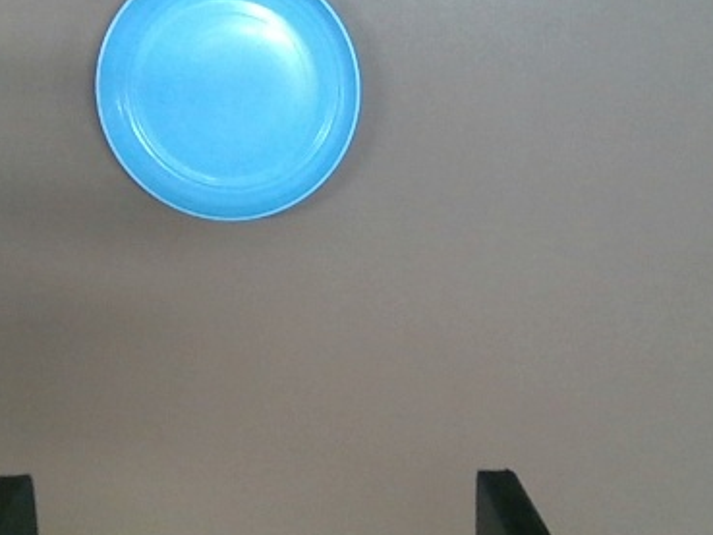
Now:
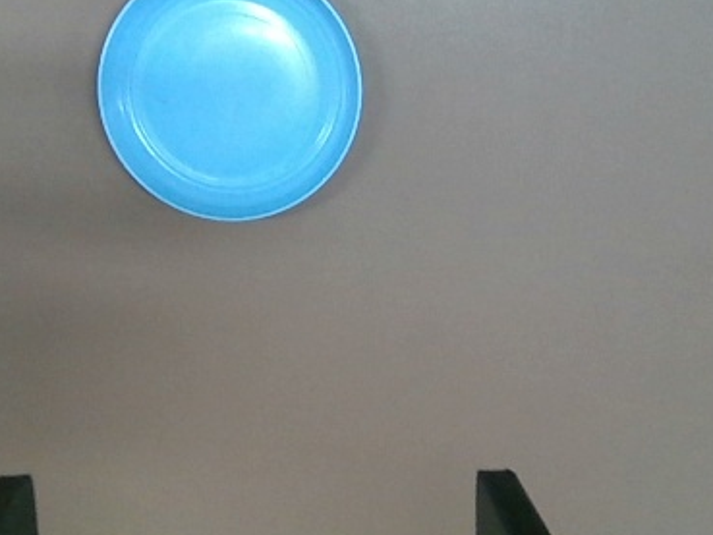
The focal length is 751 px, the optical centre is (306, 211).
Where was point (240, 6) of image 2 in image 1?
[238, 6]
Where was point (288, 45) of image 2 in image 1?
[287, 44]
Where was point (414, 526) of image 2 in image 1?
[414, 525]
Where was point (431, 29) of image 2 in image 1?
[430, 29]
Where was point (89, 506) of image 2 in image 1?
[89, 507]
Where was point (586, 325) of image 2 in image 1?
[585, 324]
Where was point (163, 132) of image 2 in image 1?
[161, 132]
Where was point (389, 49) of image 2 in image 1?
[387, 48]
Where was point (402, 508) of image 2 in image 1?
[402, 508]
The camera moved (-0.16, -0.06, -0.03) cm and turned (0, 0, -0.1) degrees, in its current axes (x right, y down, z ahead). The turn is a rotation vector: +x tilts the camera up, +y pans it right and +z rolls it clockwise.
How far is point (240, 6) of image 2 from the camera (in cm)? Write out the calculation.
Match in image 1: (238, 6)
Lens distortion: small
Without the rotation = (238, 6) rotated by (0, 0, 0.1) degrees = (238, 6)
Shift in x = 238 − 240 = -2 px, too small to triangulate
Depth ≈ 55.5 cm
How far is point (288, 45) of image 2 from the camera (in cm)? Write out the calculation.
Match in image 1: (287, 44)
Lens distortion: small
Without the rotation = (287, 44) rotated by (0, 0, 0.1) degrees = (287, 44)
Shift in x = 287 − 288 = -1 px, too small to triangulate
Depth ≈ 56.4 cm
